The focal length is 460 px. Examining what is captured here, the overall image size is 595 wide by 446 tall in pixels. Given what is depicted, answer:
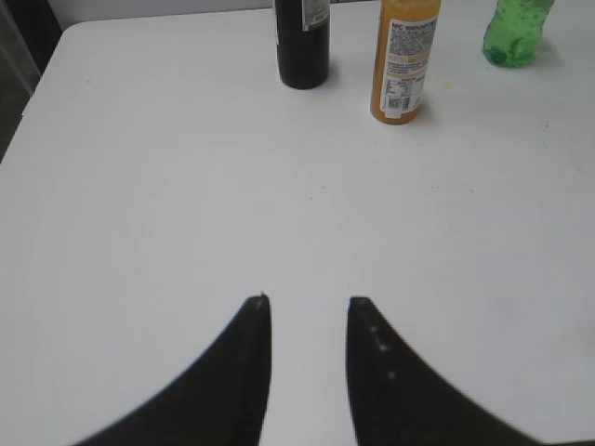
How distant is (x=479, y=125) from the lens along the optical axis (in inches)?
18.82

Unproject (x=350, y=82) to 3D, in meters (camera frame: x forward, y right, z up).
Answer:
(0.533, 0.061, 0.146)

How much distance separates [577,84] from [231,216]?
411mm

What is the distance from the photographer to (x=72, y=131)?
0.500 metres

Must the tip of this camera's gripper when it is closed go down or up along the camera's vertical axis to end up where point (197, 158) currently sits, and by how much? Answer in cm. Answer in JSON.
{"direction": "up", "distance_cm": 8.2}

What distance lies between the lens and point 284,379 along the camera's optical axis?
0.326 metres

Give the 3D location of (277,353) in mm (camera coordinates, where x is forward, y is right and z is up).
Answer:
(338, -15, -108)

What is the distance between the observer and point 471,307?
353 mm

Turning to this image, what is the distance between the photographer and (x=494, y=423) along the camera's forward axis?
0.220ft

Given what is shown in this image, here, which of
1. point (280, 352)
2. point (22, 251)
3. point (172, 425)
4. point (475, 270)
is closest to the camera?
point (172, 425)

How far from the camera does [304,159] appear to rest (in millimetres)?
459

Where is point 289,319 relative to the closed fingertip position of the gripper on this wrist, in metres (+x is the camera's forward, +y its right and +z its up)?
(0.233, -0.008, -0.055)

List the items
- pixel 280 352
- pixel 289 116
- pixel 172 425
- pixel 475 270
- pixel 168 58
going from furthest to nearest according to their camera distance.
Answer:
pixel 168 58
pixel 289 116
pixel 475 270
pixel 280 352
pixel 172 425

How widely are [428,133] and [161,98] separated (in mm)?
301

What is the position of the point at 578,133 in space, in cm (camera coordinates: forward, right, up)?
(46.4, 28.3, 7.5)

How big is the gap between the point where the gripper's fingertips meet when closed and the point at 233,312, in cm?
24.9

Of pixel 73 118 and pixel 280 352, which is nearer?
pixel 280 352

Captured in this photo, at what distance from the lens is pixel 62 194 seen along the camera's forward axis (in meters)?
0.444

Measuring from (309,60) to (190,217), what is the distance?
0.217 meters

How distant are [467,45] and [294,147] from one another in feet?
0.888

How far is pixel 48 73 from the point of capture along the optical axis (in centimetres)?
56.8

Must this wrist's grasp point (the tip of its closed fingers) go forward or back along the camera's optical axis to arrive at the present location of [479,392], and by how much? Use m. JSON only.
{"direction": "forward", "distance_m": 0.194}

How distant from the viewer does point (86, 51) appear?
0.596 m

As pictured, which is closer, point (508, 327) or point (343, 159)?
point (508, 327)

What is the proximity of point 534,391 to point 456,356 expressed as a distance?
5.3cm

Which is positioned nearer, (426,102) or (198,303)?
(198,303)

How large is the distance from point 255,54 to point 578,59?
1.265ft
